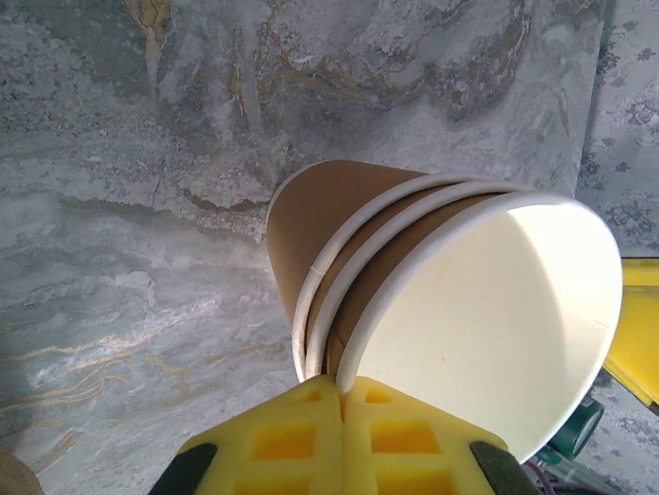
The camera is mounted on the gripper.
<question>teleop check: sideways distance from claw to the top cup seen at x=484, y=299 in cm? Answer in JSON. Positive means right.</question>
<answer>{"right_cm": 4.7}</answer>
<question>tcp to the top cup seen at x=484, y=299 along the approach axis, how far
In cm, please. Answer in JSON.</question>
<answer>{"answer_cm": 4.4}</answer>
